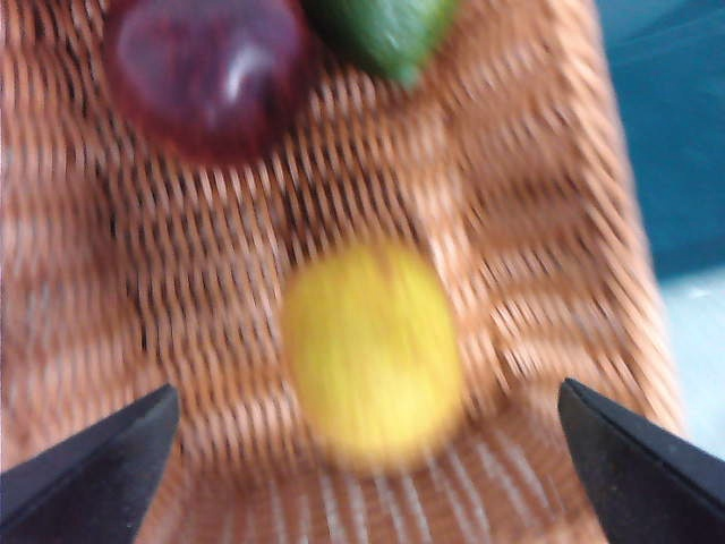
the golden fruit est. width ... 5.5 cm
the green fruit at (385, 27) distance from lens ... 15.5 cm
